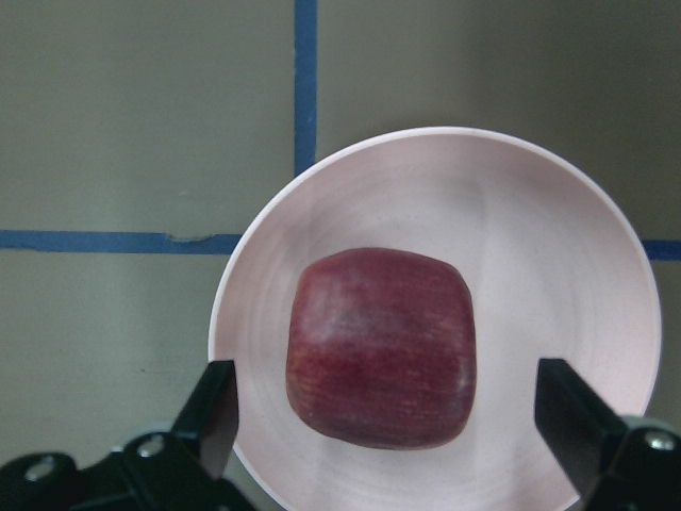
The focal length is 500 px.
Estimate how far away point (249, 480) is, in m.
0.26
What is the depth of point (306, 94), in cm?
22.1
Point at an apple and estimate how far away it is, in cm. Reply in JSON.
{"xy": [381, 356], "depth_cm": 16.1}
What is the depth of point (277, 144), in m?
0.23
